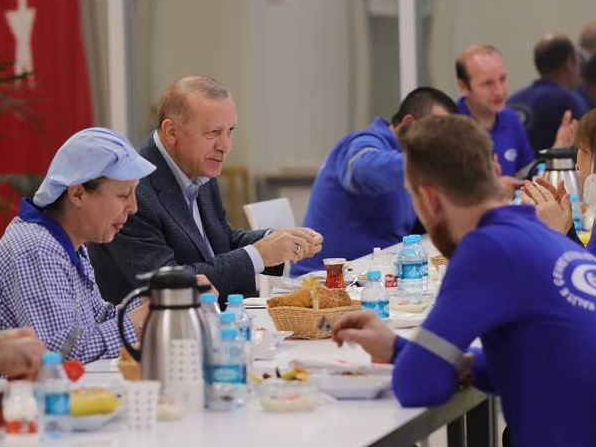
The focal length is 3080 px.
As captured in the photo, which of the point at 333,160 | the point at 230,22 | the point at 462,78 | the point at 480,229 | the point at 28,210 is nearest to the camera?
the point at 480,229

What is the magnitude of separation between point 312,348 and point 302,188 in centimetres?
1023

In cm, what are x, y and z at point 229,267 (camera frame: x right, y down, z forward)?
(-19, 12, 867)

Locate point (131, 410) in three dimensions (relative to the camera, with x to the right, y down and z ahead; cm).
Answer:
(-28, 32, 520)

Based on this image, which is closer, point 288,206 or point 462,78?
point 288,206

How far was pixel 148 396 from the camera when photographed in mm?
5206

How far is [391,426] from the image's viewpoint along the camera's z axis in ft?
16.7

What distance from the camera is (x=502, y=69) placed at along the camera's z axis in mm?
14167

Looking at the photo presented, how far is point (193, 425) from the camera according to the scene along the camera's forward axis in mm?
5215

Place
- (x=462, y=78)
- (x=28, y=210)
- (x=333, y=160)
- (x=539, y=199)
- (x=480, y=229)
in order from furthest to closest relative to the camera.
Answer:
(x=462, y=78)
(x=333, y=160)
(x=539, y=199)
(x=28, y=210)
(x=480, y=229)

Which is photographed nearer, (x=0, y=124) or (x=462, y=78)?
(x=462, y=78)

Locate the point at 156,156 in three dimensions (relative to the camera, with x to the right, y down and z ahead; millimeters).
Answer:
(-404, -191, 8786)

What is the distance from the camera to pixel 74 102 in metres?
17.4

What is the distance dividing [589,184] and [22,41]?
7.76 meters

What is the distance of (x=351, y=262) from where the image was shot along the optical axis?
34.1 ft

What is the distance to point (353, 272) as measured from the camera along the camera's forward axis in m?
9.54

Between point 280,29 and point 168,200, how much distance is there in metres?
8.14

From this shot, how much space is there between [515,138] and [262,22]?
2875mm

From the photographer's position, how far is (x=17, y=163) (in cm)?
1745

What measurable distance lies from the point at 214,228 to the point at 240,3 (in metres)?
7.66

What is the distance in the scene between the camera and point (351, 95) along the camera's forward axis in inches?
659

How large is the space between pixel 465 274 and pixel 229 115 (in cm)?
371

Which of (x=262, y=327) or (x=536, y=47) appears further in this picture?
(x=536, y=47)
